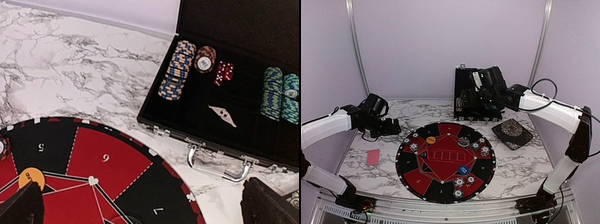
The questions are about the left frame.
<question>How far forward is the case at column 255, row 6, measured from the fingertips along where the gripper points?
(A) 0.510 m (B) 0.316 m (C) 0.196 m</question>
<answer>B</answer>
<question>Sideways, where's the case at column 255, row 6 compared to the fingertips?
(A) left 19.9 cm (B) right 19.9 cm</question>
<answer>B</answer>
